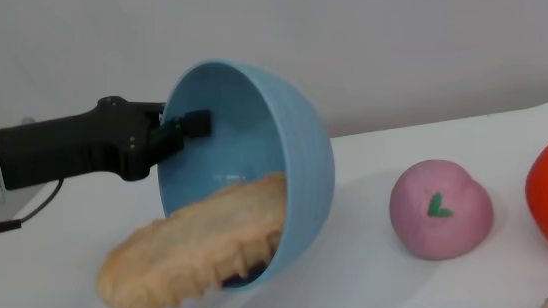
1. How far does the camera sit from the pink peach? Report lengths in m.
0.380
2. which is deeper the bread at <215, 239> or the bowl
bowl
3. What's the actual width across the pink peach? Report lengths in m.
0.063
